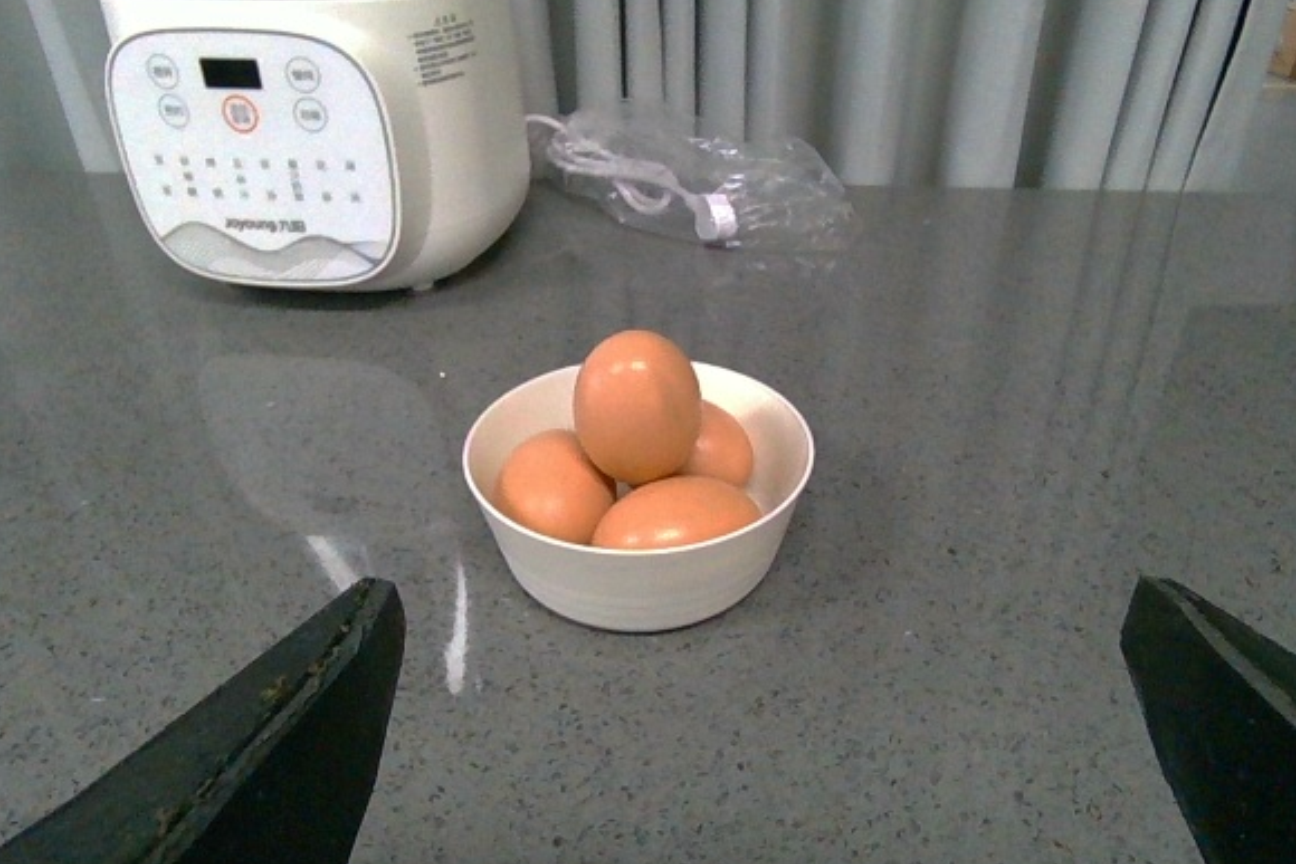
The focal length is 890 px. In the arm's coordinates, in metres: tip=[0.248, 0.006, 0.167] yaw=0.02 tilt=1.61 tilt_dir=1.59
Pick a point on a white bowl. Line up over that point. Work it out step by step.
White bowl: pixel (640, 590)
Going straight down, the gripper lands: below the image
Offset right in the image ≈ -0.020 m
Offset up in the image ≈ 0.134 m
Image right, in the arm's axes = (cos(yaw), sin(yaw)) = (cos(0.02), sin(0.02)) = (1.000, 0.020)
Image up, in the arm's axes = (-sin(yaw), cos(yaw)) = (-0.020, 1.000)
Move = offset right × image right + offset up × image up = -0.020 × (1.000, 0.020) + 0.134 × (-0.020, 1.000) = (-0.023, 0.134) m
Goal = tip + move = (0.248, 0.006) + (-0.023, 0.134) = (0.225, 0.140) m
Length of the move = √((-0.023)² + 0.134²) = 0.136 m
Lined up already (within 0.02 m)? 0.136 ≥ 0.02, so no
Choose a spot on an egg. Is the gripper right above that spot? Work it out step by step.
Egg: pixel (640, 405)
Going straight down, the gripper lands: below the image
Offset right in the image ≈ -0.021 m
Offset up in the image ≈ 0.170 m
Image right, in the arm's axes = (cos(yaw), sin(yaw)) = (cos(0.02), sin(0.02)) = (1.000, 0.020)
Image up, in the arm's axes = (-sin(yaw), cos(yaw)) = (-0.020, 1.000)
Move = offset right × image right + offset up × image up = -0.021 × (1.000, 0.020) + 0.170 × (-0.020, 1.000) = (-0.024, 0.170) m
Goal = tip + move = (0.248, 0.006) + (-0.024, 0.170) = (0.224, 0.176) m
Length of the move = √((-0.024)² + 0.170²) = 0.172 m
Lined up (within 0.02 m)? 0.172 ≥ 0.02, so no
